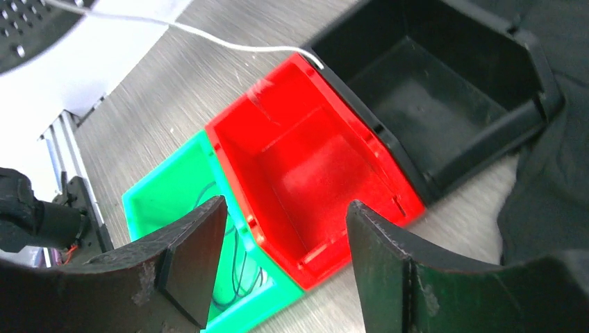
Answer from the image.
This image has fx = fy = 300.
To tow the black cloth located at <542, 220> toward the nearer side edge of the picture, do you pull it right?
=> yes
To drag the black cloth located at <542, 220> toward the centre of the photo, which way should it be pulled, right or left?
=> left
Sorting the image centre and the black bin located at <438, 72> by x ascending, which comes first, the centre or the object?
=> the centre
